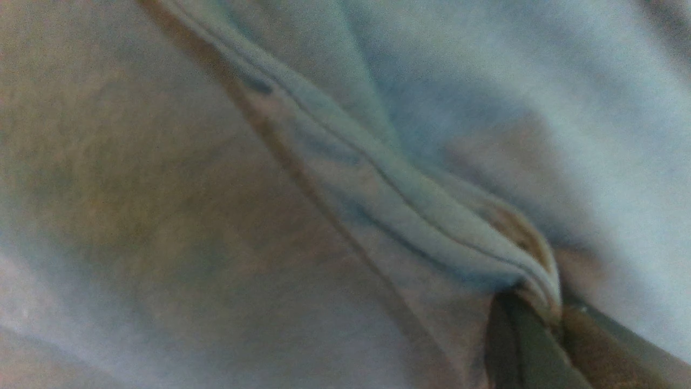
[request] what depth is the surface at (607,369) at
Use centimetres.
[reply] 8.6 cm
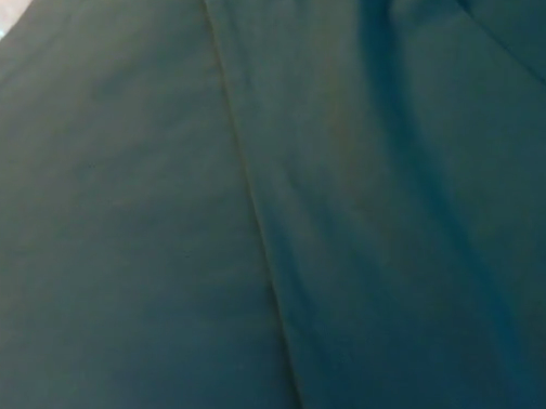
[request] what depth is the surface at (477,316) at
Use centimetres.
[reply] 38.5 cm
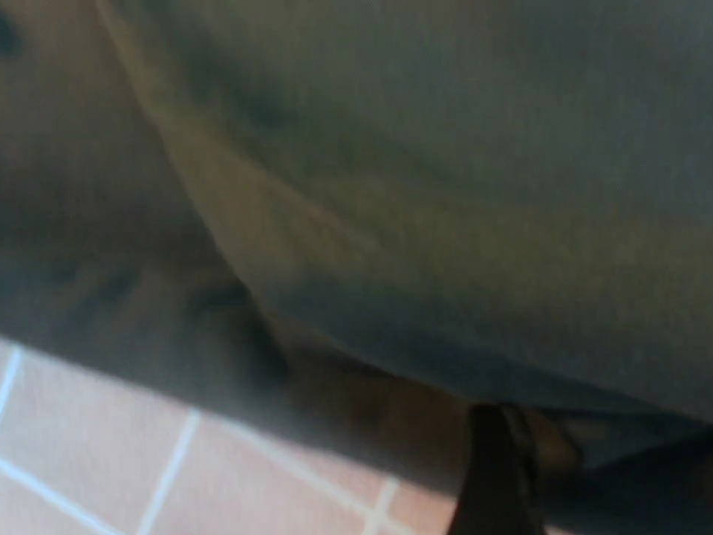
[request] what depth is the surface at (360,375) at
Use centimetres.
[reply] 14.8 cm
